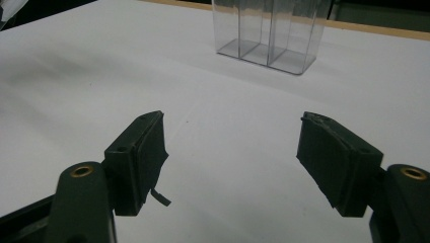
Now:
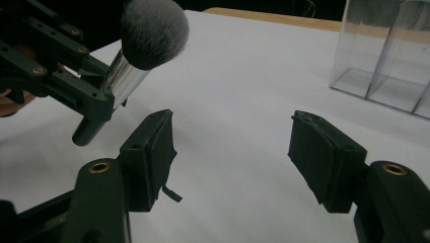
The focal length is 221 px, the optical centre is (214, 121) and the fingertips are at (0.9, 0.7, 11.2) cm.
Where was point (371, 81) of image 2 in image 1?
[239, 45]
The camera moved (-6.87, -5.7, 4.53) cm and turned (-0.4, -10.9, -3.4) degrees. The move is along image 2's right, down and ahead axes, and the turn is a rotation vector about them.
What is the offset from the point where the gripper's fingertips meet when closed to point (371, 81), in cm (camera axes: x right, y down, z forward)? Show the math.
Same point in image 1: (239, 45)
Lens distortion: small
With the camera's turn undone = (239, 45) rotated by (0.4, 10.9, 3.4) degrees = (288, 43)
Shift in x = 288 − 371 = -83 px
Pixels from centre = 288 − 214 = 74 px
Depth = (focal length × move right − pixels from centre × move ahead) / shift = (221 × (-6.87) − 74 × 4.53) / (-83) = (-1518.27 − 335.22) / (-83) = -1853.49 / (-83) = 22.3 cm
Right of the camera ≈ 16.0 cm
Down from the camera ≈ -4.1 cm
Offset = (right, down, depth) − fingertips = (16.0, -4.1, 22.3) − (0.9, 0.7, 11.2) = (15.1, -4.8, 11.1) cm
Between the fingers? no
